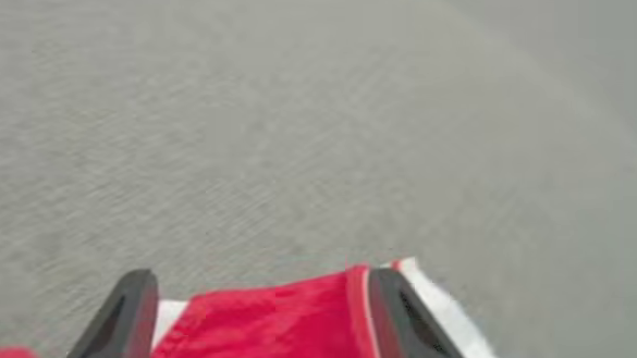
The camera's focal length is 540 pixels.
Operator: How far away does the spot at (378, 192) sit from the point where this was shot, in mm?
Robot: around 267 millimetres
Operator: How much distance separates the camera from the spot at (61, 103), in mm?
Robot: around 225 millimetres
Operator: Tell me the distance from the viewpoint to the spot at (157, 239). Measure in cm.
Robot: around 19.5 centimetres
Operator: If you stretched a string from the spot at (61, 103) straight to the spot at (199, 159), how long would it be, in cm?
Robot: around 6.3 centimetres
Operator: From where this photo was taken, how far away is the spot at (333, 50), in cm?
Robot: around 34.7 centimetres
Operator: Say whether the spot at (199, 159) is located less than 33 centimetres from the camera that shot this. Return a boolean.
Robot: true
